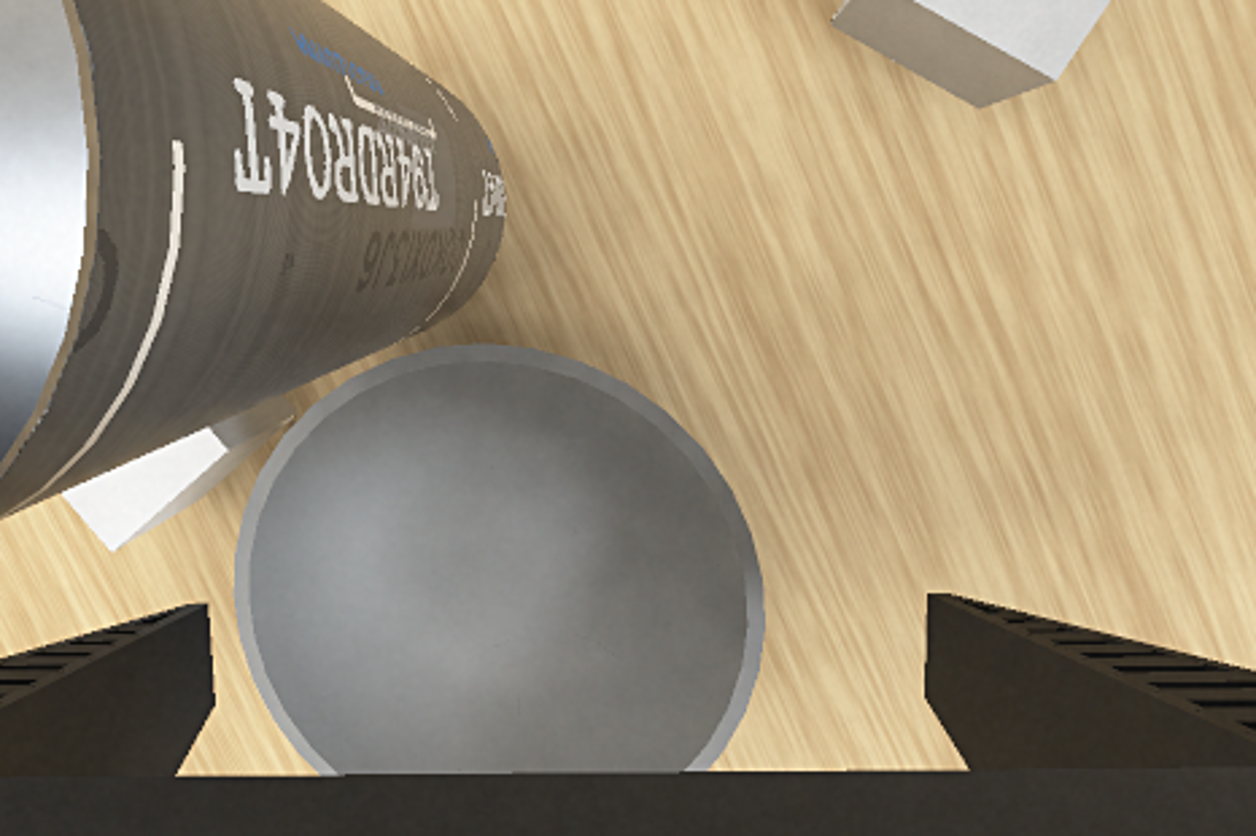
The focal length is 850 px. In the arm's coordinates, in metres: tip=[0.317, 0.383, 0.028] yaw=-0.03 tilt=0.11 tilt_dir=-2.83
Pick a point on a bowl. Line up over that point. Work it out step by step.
Bowl: pixel (497, 575)
Going straight down, the gripper lands at: (585, 542)
Error right in the picture ≈ -0.019 m
Error up in the picture ≈ -0.008 m
Picture right, in the arm's axes = (cos(yaw), sin(yaw)) = (cos(-0.03), sin(-0.03)) = (1.000, -0.030)
Picture up, in the arm's axes = (-sin(yaw), cos(yaw)) = (0.030, 1.000)
Move = error right × picture right + error up × picture up = -0.019 × (1.000, -0.030) + (-0.008) × (0.030, 1.000) = (-0.019, -0.007) m
Target = tip + move = (0.317, 0.383) + (-0.019, -0.007) = (0.298, 0.376) m
Length of the move = √((-0.019)² + (-0.007)²) = 0.02025 m
Already lined up (within 0.02 m)? 0.02025 ≥ 0.02, so no
